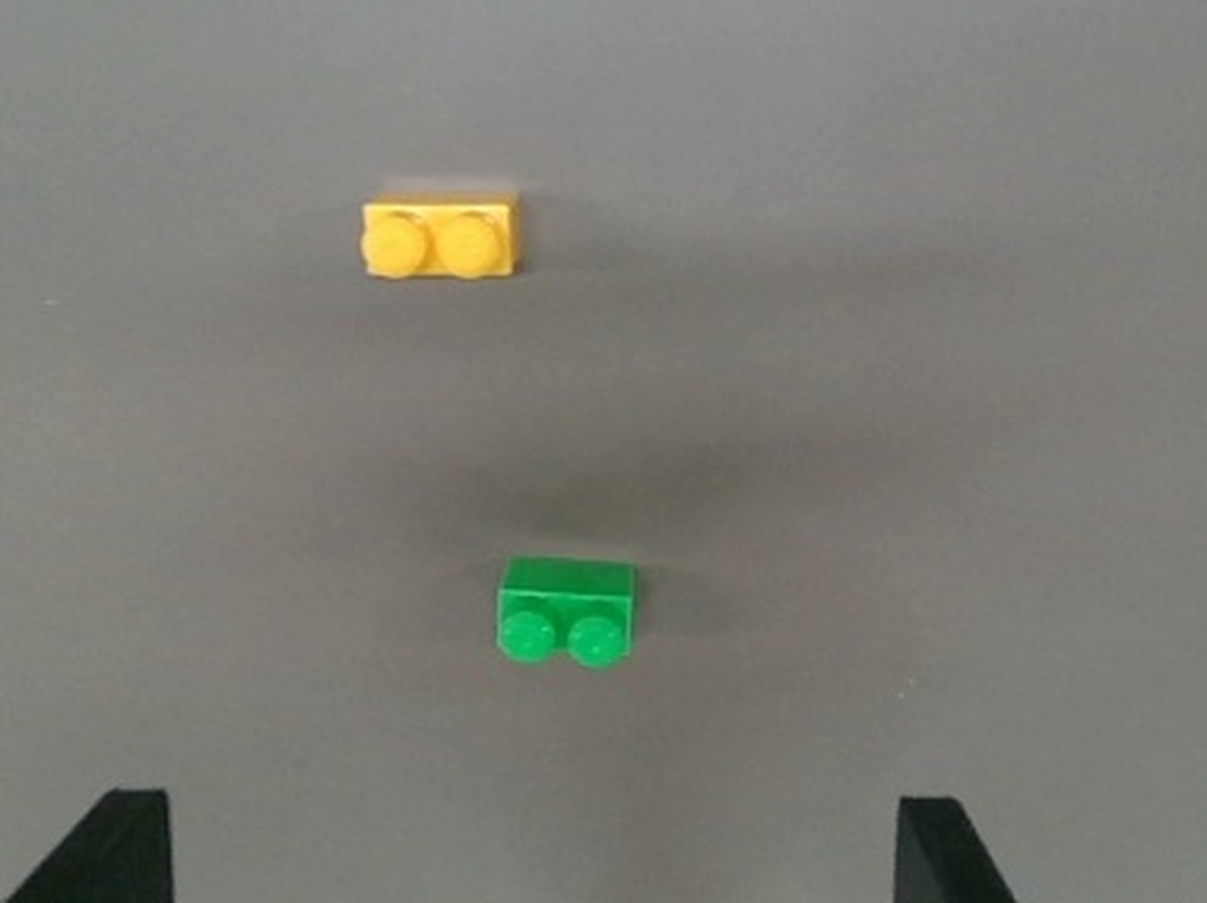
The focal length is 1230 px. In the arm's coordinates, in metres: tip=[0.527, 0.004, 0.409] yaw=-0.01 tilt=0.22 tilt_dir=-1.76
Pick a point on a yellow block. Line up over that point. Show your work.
Yellow block: at (413, 232)
Where the gripper would land: (630, 213)
Error right in the picture ~ -0.090 m
Error up in the picture ~ 0.003 m
Picture right, in the arm's axes = (cos(yaw), sin(yaw)) = (cos(-0.01), sin(-0.01)) = (1.000, -0.010)
Picture up, in the arm's axes = (-sin(yaw), cos(yaw)) = (0.010, 1.000)
Move = error right * picture right + error up * picture up = -0.090 * (1.000, -0.010) + 0.003 * (0.010, 1.000) = (-0.090, 0.004) m
New position = tip + move = (0.527, 0.004) + (-0.090, 0.004) = (0.437, 0.008) m
Distance to move = sqrt((-0.090)**2 + 0.004**2) = 0.090 m
Lined up before the move (within 0.02 m)? 0.090 >= 0.02, so no
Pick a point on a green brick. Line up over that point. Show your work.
Green brick: at (555, 603)
Where the gripper would land: (630, 213)
Error right in the picture ~ -0.036 m
Error up in the picture ~ -0.174 m
Picture right, in the arm's axes = (cos(yaw), sin(yaw)) = (cos(-0.01), sin(-0.01)) = (1.000, -0.010)
Picture up, in the arm's axes = (-sin(yaw), cos(yaw)) = (0.010, 1.000)
Move = error right * picture right + error up * picture up = -0.036 * (1.000, -0.010) + (-0.174) * (0.010, 1.000) = (-0.038, -0.174) m
New position = tip + move = (0.527, 0.004) + (-0.038, -0.174) = (0.489, -0.170) m
Distance to move = sqrt((-0.038)**2 + (-0.174)**2) = 0.178 m
Lined up before the move (within 0.02 m)? 0.178 >= 0.02, so no
